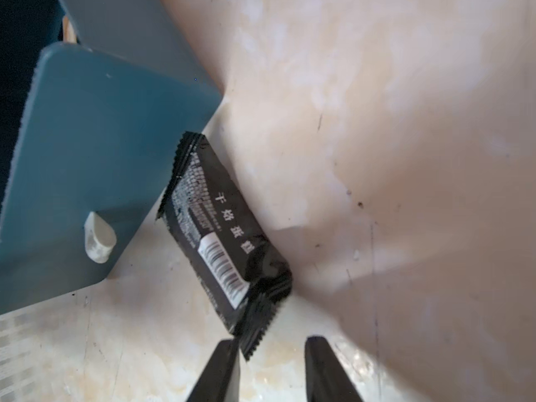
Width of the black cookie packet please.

~0.033 m.

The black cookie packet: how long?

~0.077 m.

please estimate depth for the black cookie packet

~0.109 m.

